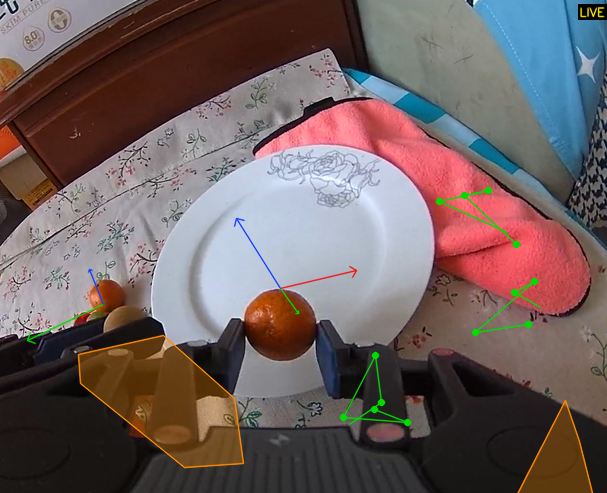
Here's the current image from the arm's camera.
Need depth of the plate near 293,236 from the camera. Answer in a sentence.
The plate near 293,236 sits about 26.3 cm away.
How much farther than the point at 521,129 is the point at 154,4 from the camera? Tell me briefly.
Around 4.0 cm, I think.
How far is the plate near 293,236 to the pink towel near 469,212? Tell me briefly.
~12.5 cm
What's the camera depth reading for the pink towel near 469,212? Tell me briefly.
22.5 cm, roughly.
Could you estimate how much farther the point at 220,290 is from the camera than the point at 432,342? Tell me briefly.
Around 5.4 cm deeper.
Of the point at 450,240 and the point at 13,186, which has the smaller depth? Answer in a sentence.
The nearer one is the point at 450,240.
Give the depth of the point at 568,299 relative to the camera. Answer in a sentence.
The camera is 17.2 cm from the point at 568,299.
